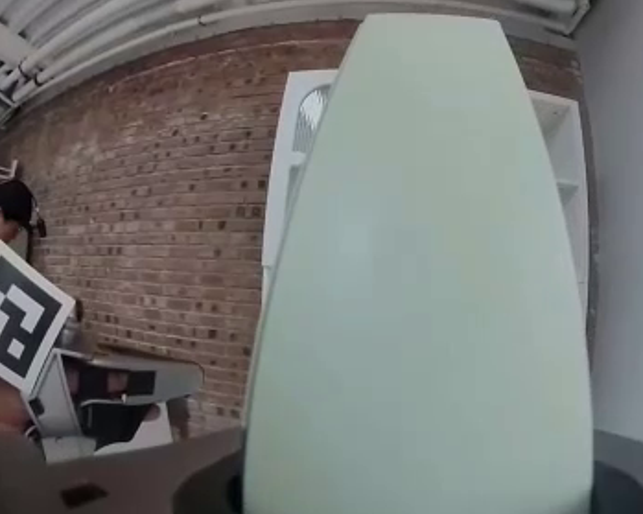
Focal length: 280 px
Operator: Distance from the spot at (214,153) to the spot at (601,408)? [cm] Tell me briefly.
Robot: The spot at (601,408) and the spot at (214,153) sit about 209.0 cm from each other.
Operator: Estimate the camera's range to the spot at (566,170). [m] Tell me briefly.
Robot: The camera is separated from the spot at (566,170) by 0.702 m.
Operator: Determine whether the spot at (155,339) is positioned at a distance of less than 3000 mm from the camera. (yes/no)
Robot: Yes.
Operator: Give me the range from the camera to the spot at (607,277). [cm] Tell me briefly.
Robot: The estimated depth of the spot at (607,277) from the camera is 76.9 cm.
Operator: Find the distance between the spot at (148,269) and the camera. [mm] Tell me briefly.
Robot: Measured from the camera, the spot at (148,269) is 1393 mm away.
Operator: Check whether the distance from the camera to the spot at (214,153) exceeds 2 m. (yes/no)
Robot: No.
